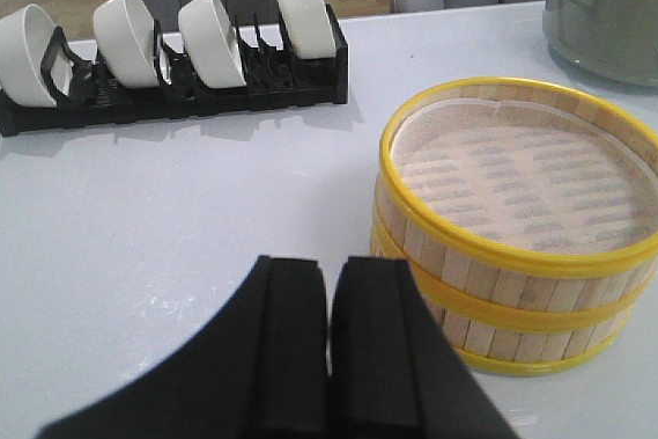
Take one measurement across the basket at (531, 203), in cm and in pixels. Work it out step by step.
True size: about 20.6 cm
Edges: (381, 143), (641, 292)
Size in pixels = sqrt((641 - 381)^2 + (292 - 143)^2) = 300 px
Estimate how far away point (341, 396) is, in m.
0.078
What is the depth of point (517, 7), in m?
0.929
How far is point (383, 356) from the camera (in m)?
0.084
